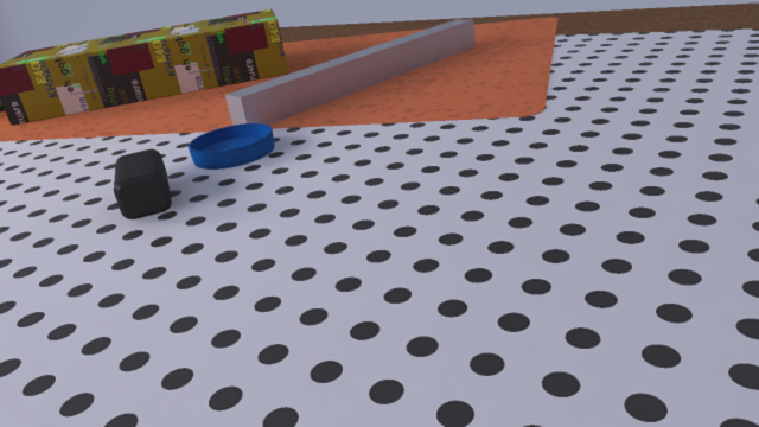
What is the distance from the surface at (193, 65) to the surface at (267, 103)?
17 centimetres
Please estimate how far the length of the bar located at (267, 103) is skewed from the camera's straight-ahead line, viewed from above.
49°
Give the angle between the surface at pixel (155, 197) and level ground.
90°
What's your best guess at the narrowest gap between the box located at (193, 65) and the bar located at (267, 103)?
10 centimetres
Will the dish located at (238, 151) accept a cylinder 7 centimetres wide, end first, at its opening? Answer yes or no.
no
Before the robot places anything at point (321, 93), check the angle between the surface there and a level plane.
90°
